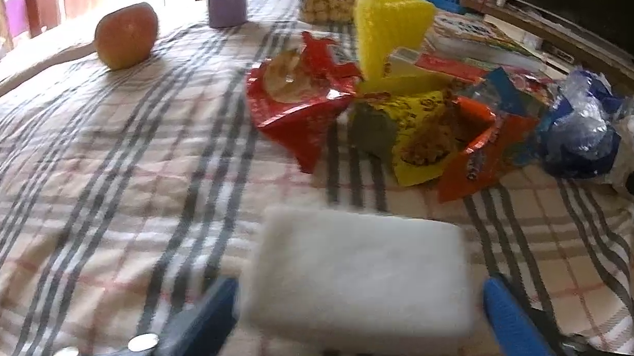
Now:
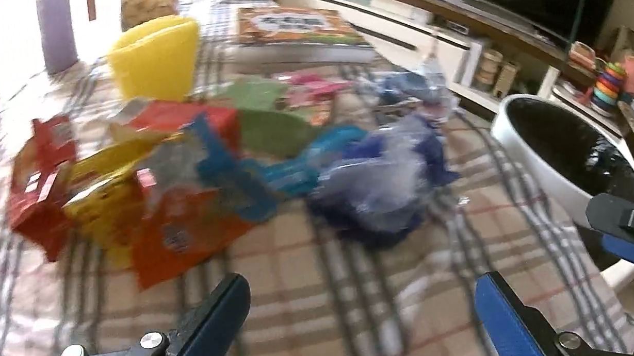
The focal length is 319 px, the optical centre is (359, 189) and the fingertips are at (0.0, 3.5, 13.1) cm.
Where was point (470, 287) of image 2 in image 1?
out of view
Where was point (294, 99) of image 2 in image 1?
[518, 84]
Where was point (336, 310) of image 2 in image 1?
[581, 235]
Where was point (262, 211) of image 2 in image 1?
[522, 158]
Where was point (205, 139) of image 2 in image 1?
[498, 89]
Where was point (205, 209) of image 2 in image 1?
[503, 142]
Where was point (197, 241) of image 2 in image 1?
[487, 170]
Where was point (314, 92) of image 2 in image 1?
[532, 81]
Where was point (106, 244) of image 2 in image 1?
[397, 159]
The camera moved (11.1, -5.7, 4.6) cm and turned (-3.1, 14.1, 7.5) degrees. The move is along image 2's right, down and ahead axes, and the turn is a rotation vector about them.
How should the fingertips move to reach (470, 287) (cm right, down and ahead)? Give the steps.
Same point in image 1: out of view, so can't triangulate
Depth ~ 16.7 cm
Right of the camera ~ 6.3 cm
Down from the camera ~ 5.6 cm
From the fingertips = (right, down, depth) - fingertips = (6.3, 5.6, 16.7) - (0.0, 3.5, 13.1) = (6.3, 2.1, 3.6) cm
Between the fingers? no
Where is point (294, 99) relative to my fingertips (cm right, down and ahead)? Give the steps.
Same point in image 1: (518, 84)
Lens distortion: too large to triangulate
Depth ~ 22.1 cm
Right of the camera ~ -4.7 cm
Down from the camera ~ -6.5 cm
From the fingertips = (right, down, depth) - fingertips = (-4.7, -6.5, 22.1) - (0.0, 3.5, 13.1) = (-4.7, -10.0, 9.0) cm
Between the fingers? no
